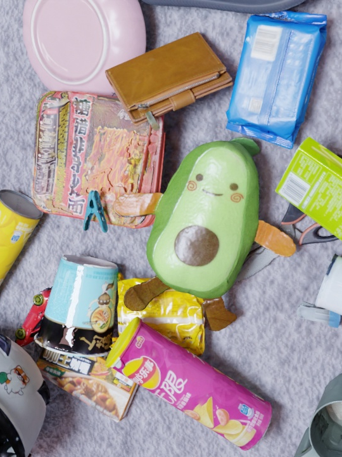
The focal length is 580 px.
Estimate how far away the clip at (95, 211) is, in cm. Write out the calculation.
Edges: (91, 190), (87, 230)
Actual size ≈ 5.0 cm
Apparent size = sqrt((91 - 87)^2 + (230 - 190)^2) = 40 px
Distance = focal length * actual size / apparent size = 580 * 5.0 / 40 = 72.5 cm
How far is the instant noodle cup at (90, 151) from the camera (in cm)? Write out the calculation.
Edges: (110, 97), (110, 224)
Actual size ≈ 16.8 cm
Apparent size = 224 - 97 = 127 px
Distance = focal length * actual size / apparent size = 580 * 16.8 / 127 = 76.7 cm
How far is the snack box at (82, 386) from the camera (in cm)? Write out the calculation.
Edges: (41, 350), (130, 404)
Actual size ≈ 15.1 cm
Apparent size = sqrt((130 - 41)^2 + (404 - 350)^2) = 104 px
Distance = focal length * actual size / apparent size = 580 * 15.1 / 104 = 84.2 cm
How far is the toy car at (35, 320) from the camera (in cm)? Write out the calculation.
Edges: (49, 287), (19, 345)
Actual size ≈ 9.5 cm
Apparent size = sqrt((49 - 19)^2 + (345 - 287)^2) = 65 px
Distance = focal length * actual size / apparent size = 580 * 9.5 / 65 = 84.8 cm
